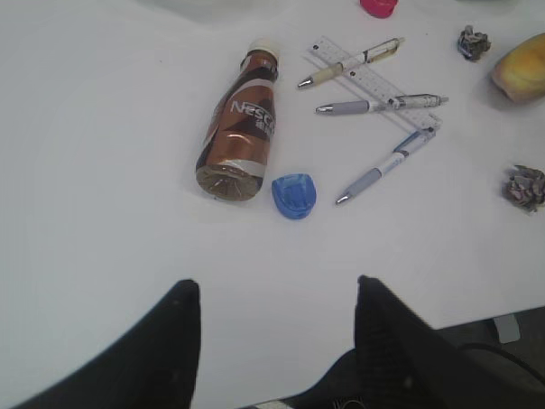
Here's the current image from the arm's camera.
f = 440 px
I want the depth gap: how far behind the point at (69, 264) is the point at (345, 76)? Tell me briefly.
Approximately 0.116 meters.

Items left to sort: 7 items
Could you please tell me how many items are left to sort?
7 items

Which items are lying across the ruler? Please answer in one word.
Pens

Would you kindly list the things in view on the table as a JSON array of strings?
["brown bottle", "blue object", "pen", "pen", "pen", "ruler", "red object", "yellow-brown rounded object", "pine cone-like object", "pine cone-like object"]

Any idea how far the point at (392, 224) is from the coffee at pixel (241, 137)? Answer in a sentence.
I'd say 0.164 meters.

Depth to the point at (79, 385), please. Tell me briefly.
Roughly 0.072 meters.

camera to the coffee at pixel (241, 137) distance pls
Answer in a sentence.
Its depth is about 0.363 meters.

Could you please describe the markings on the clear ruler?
It has fine measurement lines marked along it.

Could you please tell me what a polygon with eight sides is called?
An octagon

